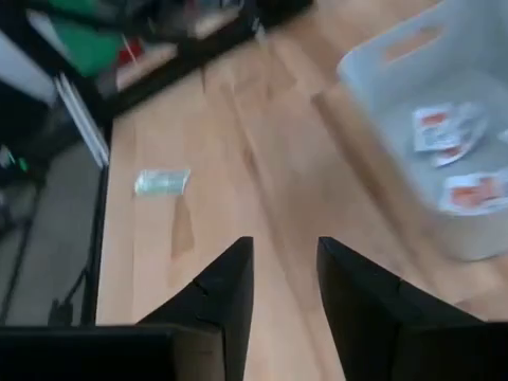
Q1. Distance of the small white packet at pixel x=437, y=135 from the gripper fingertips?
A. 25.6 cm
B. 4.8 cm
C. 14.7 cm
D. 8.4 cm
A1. A. 25.6 cm

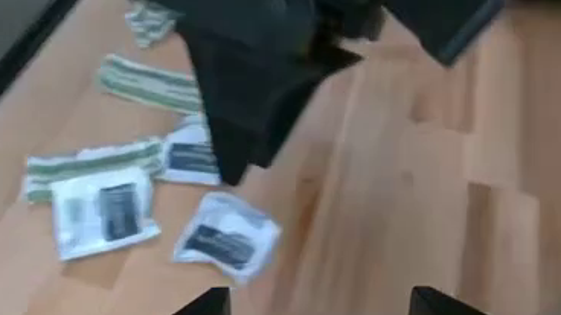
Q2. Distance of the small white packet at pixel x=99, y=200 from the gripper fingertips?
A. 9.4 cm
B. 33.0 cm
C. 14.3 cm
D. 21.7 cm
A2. D. 21.7 cm

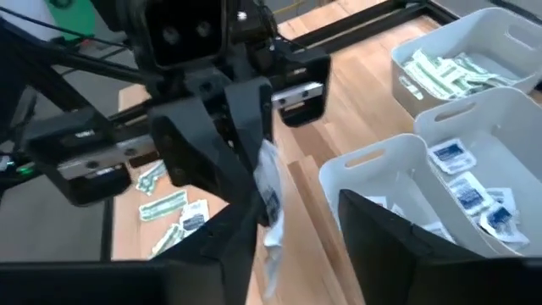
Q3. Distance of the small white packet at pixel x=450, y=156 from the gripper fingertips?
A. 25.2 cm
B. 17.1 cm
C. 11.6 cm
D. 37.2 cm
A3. D. 37.2 cm

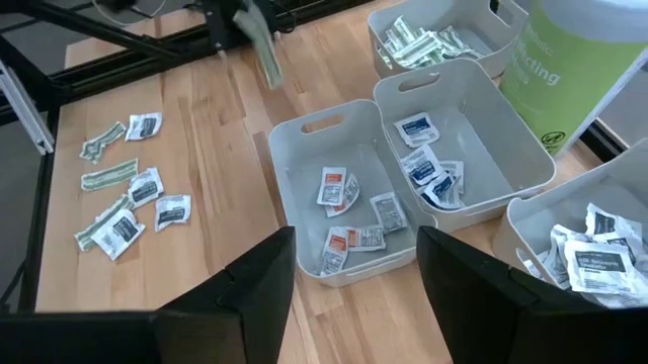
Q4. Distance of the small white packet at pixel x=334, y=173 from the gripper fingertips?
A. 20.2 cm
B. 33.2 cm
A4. B. 33.2 cm

